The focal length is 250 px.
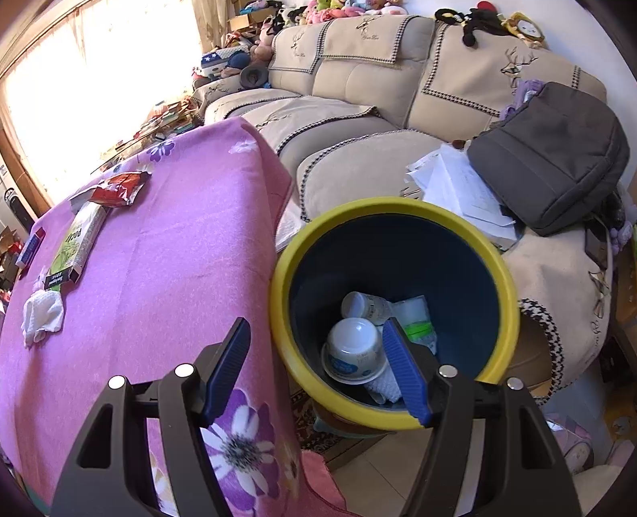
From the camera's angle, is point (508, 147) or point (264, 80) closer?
point (508, 147)

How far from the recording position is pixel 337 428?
40.1cm

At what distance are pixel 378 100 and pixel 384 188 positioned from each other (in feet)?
2.20

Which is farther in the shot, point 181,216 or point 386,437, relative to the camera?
point 386,437

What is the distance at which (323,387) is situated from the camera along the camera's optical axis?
158 mm

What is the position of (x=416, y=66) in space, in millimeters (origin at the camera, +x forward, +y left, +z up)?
(780, -434, 850)

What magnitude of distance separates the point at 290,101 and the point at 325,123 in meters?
0.37

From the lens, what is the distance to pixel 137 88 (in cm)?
155.8

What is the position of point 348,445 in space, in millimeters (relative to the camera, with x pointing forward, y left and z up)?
(609, -96, -586)

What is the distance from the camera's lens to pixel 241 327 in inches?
4.00

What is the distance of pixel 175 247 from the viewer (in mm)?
195

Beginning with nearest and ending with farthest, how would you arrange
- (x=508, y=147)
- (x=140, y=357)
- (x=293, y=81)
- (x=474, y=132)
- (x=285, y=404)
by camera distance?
(x=140, y=357)
(x=285, y=404)
(x=508, y=147)
(x=474, y=132)
(x=293, y=81)

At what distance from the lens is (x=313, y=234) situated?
0.25 metres

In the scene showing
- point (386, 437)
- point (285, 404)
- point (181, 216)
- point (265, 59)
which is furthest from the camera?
point (265, 59)

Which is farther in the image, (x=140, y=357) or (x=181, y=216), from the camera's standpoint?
(x=181, y=216)

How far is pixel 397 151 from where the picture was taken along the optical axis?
69.6cm

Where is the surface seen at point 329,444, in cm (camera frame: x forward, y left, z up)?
(61.4, -3.7, -58.6)

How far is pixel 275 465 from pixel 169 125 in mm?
2689

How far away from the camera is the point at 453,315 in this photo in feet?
0.91

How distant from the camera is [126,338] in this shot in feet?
0.47

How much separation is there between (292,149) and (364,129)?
0.31m

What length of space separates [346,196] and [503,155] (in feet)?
1.36

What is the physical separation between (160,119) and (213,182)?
2.50 m
